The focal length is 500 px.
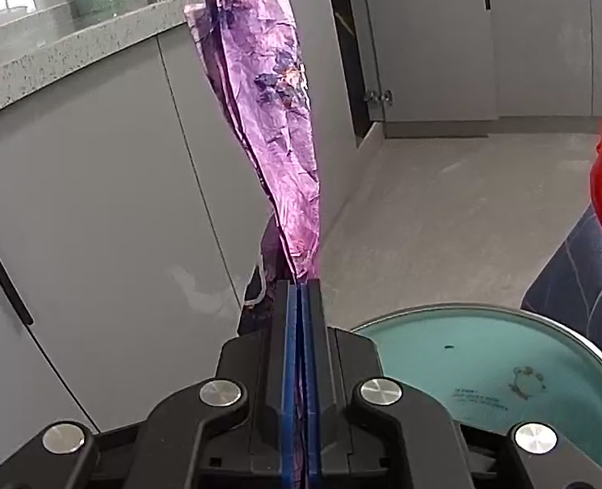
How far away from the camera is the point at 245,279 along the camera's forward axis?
99.7 cm

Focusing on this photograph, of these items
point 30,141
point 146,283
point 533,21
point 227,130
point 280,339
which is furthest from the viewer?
point 533,21

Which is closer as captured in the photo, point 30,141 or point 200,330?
point 30,141

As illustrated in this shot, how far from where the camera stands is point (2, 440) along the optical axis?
0.485 m

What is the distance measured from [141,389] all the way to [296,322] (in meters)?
0.696

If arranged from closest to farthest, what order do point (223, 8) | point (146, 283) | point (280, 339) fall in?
point (280, 339) < point (223, 8) < point (146, 283)

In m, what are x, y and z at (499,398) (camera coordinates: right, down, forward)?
(0.145, 0.117, 0.337)

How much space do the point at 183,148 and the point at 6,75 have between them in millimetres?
361

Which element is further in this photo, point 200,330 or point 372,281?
point 372,281

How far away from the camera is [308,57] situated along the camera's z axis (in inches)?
46.68

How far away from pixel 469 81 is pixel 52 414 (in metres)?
1.706

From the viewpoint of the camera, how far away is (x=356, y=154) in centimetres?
160.8

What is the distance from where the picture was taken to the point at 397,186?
5.460ft

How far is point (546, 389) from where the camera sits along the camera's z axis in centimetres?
29.8

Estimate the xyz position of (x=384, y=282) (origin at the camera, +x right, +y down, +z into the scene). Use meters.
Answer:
(0.215, 0.101, 1.287)

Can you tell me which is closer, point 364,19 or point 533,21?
point 533,21

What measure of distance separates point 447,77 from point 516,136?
366 mm

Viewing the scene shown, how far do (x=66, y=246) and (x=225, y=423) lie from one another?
1.869ft

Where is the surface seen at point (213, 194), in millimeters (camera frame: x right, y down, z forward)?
(-154, -87, 872)

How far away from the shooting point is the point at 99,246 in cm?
62.8

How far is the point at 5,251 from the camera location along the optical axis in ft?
1.600

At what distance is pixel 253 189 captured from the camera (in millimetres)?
1002

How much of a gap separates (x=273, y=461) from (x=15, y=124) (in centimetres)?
53.8
